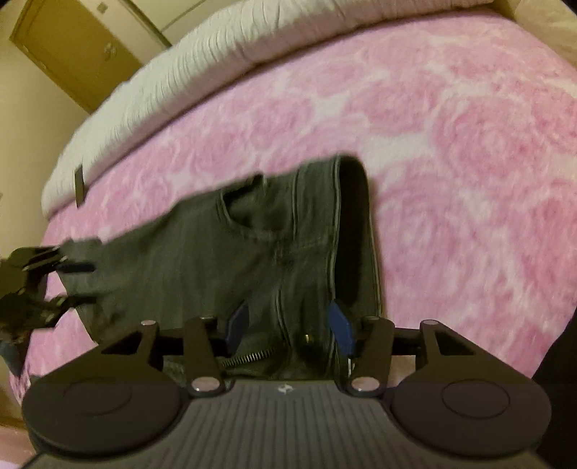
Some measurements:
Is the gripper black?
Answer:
Yes, it's black.
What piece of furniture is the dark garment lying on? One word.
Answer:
Bed
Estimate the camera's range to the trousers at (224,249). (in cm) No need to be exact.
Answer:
The trousers at (224,249) sits about 24 centimeters away.
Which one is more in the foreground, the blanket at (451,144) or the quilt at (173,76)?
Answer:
The closer one is the blanket.
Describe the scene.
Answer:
A dark grey garment lies crumpled on a bed with a pink and white floral cover, with a rolled white bedding edge behind it. A black gripper with blue-tipped fingers is in the foreground, and another gripper shows blurred at the left edge.
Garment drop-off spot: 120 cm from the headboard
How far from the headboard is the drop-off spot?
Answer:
120 cm
